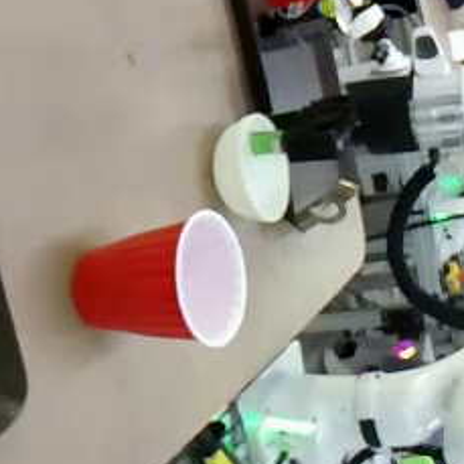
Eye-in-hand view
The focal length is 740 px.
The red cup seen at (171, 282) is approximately 0.080 metres in width.
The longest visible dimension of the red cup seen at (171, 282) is 0.126 metres.
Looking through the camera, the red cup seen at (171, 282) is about 0.488 metres away.
